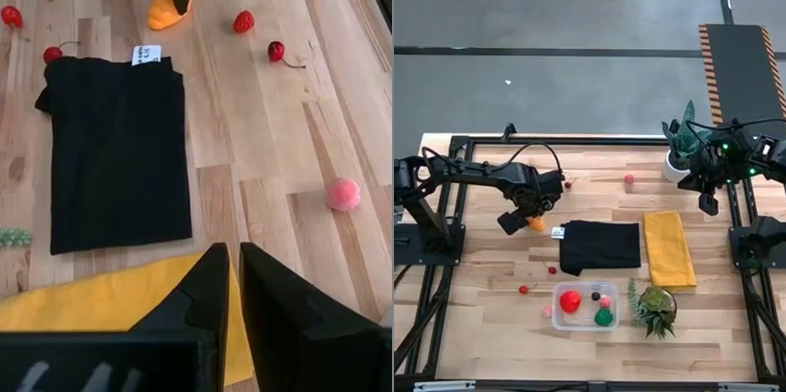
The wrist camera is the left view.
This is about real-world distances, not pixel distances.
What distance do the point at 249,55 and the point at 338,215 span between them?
229mm

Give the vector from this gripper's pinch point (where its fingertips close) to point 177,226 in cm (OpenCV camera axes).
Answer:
(-3.0, 1.2, 24.3)

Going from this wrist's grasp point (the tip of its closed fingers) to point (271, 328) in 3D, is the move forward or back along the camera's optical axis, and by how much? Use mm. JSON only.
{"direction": "back", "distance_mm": 38}

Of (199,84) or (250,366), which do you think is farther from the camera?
(199,84)

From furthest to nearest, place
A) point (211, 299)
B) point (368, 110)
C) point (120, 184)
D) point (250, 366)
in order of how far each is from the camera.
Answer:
point (368, 110) → point (120, 184) → point (250, 366) → point (211, 299)

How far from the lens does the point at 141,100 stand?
1.355 ft

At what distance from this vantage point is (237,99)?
1.373 ft

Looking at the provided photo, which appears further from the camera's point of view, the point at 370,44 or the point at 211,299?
the point at 370,44

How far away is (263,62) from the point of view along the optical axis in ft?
1.438

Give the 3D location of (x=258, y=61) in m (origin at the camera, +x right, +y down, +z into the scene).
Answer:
(0.078, -0.167, 0.439)

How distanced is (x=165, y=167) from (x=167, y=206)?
0.044 metres

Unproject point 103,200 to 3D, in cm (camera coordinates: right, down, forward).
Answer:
(-9.4, 0.5, 36.2)

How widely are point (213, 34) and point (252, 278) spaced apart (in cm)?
44.0

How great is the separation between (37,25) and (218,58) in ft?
0.825

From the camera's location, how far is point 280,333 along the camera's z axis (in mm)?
66

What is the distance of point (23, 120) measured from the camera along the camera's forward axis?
419 millimetres

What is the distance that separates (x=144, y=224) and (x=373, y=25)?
390mm

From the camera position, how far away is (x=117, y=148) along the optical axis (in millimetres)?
385

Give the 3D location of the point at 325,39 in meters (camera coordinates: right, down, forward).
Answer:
(0.165, -0.200, 0.448)

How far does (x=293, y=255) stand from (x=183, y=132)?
17.8 centimetres

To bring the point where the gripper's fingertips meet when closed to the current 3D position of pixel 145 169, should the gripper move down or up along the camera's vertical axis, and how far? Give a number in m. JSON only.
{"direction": "up", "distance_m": 0.047}

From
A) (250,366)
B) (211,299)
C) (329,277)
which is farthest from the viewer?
(329,277)

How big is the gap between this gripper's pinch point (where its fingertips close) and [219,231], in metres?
0.250

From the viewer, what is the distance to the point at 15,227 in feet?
1.208

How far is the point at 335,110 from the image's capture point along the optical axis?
0.407 m

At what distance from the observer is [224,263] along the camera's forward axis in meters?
0.089

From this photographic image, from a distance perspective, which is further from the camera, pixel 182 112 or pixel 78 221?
pixel 182 112
